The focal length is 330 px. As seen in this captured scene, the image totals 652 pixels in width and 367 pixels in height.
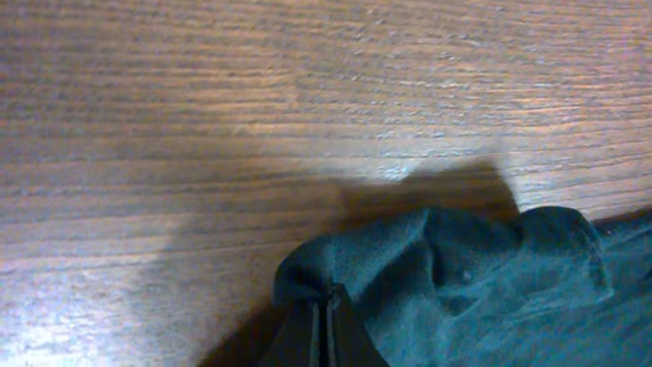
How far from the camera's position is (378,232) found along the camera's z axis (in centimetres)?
12.6

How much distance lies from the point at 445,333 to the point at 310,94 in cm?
12.1

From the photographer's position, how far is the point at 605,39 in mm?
138

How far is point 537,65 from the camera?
0.13 meters

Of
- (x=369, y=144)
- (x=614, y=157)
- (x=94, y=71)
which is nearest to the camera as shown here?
(x=94, y=71)

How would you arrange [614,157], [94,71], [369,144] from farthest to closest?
[614,157] → [369,144] → [94,71]

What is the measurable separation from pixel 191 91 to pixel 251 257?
0.197 feet

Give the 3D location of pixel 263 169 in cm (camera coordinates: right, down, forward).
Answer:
(-2.2, -0.5, 11.3)

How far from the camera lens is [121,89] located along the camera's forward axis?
0.10 meters

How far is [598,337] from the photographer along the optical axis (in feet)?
0.61

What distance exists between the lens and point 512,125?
0.447 ft

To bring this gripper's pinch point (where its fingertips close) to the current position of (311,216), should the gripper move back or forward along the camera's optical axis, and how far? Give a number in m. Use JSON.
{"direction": "forward", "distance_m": 0.027}

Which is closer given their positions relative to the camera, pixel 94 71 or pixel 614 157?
pixel 94 71

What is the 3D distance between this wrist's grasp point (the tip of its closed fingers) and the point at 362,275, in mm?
35

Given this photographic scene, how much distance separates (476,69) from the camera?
0.12 metres

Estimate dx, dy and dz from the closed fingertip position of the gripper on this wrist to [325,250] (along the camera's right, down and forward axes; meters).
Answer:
(0.000, -0.010, 0.025)

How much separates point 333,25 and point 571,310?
0.18m

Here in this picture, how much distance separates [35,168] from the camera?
0.313 feet

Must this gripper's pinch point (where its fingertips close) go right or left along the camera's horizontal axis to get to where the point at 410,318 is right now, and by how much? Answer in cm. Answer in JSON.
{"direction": "right", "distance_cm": 3.5}

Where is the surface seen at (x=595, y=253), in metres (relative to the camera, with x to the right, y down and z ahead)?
(0.117, 0.030, 0.142)

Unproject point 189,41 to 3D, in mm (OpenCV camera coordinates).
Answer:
(-41, -43, 98)

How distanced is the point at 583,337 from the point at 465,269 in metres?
0.11

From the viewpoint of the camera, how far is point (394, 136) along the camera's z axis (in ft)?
0.41

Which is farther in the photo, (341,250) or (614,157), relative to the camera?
(614,157)

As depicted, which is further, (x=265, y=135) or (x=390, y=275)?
(x=390, y=275)

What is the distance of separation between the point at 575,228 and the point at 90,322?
191mm

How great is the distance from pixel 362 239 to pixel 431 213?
3.1 centimetres
